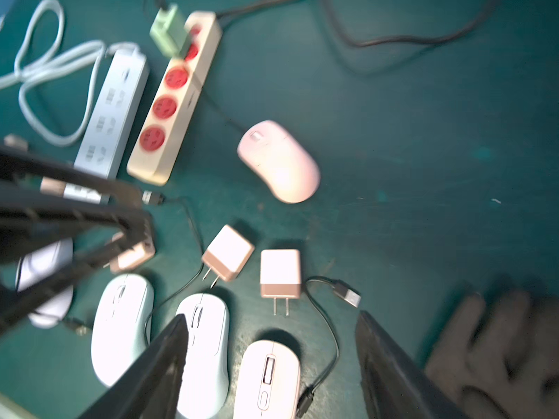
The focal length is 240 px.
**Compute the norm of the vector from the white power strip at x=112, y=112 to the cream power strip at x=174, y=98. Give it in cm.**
Roughly 9.6 cm

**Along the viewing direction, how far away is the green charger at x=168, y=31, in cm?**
Roughly 28.5 cm

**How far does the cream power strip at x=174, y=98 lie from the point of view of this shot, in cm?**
Roughly 31.0 cm

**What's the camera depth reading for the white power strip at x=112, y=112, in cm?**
Roughly 31.7 cm

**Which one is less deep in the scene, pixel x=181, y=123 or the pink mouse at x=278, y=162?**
The pink mouse at x=278, y=162

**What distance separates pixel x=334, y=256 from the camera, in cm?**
Roughly 27.3 cm

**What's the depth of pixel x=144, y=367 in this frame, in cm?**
Roughly 6.6 cm

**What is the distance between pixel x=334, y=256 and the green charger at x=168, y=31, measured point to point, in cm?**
Roughly 33.4 cm

